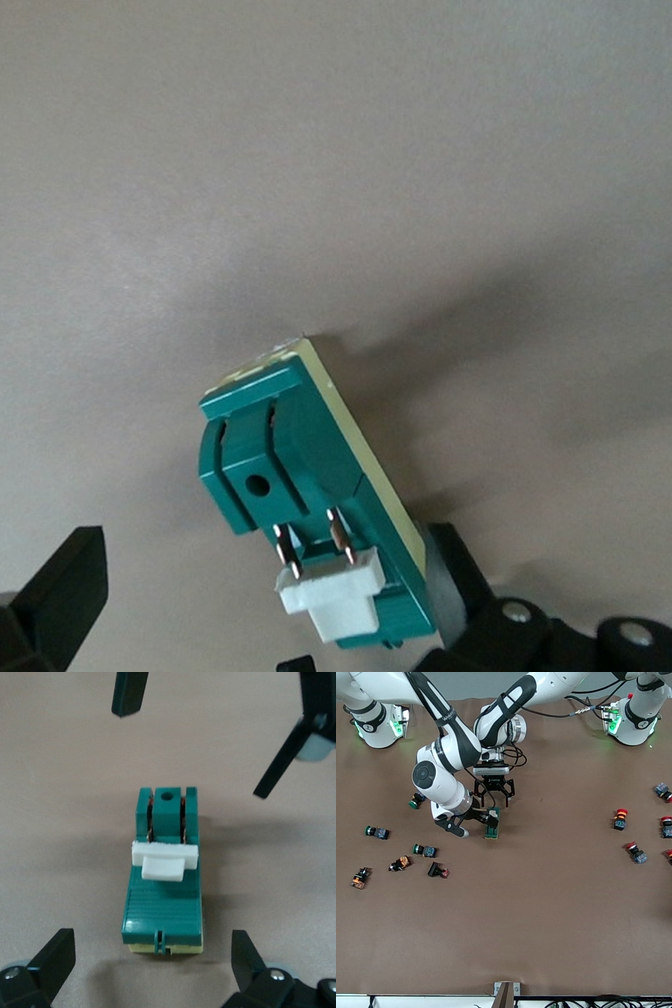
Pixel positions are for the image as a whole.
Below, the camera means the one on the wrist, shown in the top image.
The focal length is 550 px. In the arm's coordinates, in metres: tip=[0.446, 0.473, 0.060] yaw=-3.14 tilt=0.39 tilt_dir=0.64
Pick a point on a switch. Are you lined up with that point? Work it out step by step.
Switch: pixel (308, 489)
Where the gripper would land: (284, 504)
Error right in the image ~ 0.009 m
Error up in the image ~ 0.008 m
Image right, in the arm's axes = (cos(yaw), sin(yaw)) = (cos(-3.14), sin(-3.14)) = (-1.000, -0.002)
Image up, in the arm's axes = (-sin(yaw), cos(yaw)) = (0.002, -1.000)
Move = error right * image right + error up * image up = 0.009 * (-1.000, -0.002) + 0.008 * (0.002, -1.000) = (-0.009, -0.008) m
Goal = tip + move = (0.446, 0.473) + (-0.009, -0.008) = (0.437, 0.465) m
Length of the move = sqrt((-0.009)**2 + (-0.008)**2) = 0.012 m
Lined up (within 0.02 m)? 0.012 < 0.02, so yes
